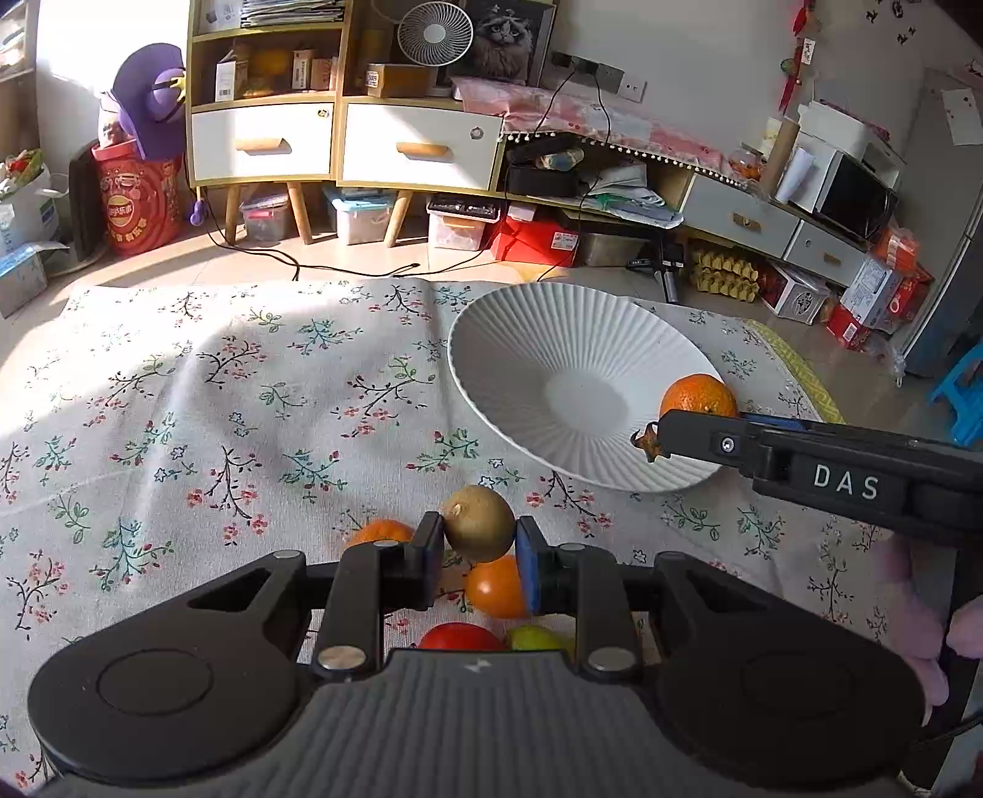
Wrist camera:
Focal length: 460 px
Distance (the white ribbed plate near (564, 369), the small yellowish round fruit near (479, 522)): 22.8 centimeters
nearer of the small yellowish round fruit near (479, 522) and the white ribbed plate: The small yellowish round fruit
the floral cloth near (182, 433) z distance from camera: 24.7 centimeters
